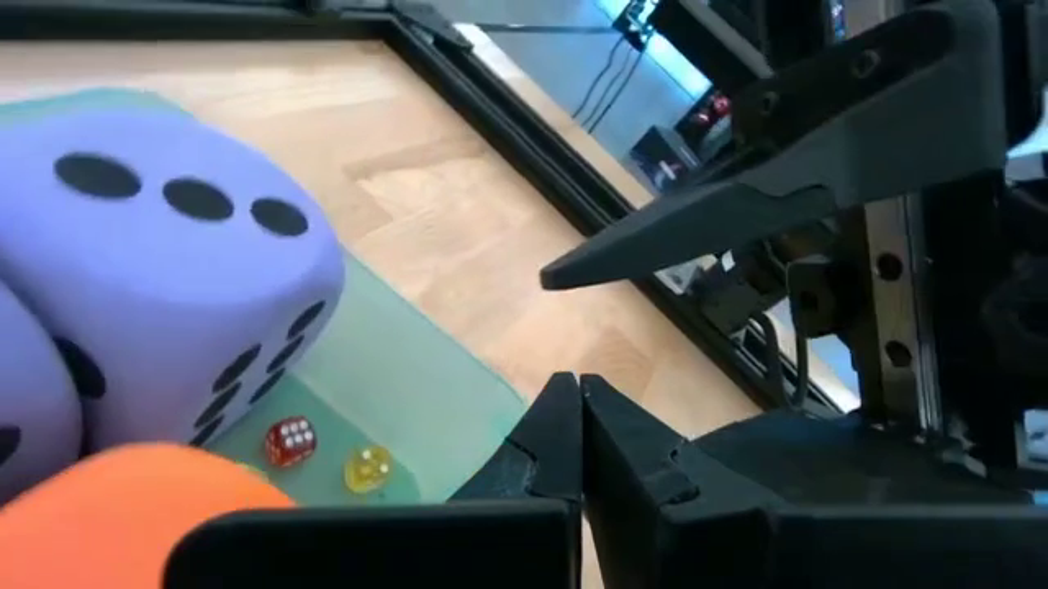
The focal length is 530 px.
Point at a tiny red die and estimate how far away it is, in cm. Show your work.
Location: (290, 439)
Edge pixels: (282, 419), (296, 463)
Span in the image = √((296 − 282)² + (463 − 419)²) = 46 px
Actual span ≈ 1.7 cm
Depth = focal length × actual span / span in the image = 530 × 1.7 / 46 = 19.6 cm
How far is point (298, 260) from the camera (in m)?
0.152
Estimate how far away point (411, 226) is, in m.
0.318
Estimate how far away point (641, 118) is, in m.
3.167
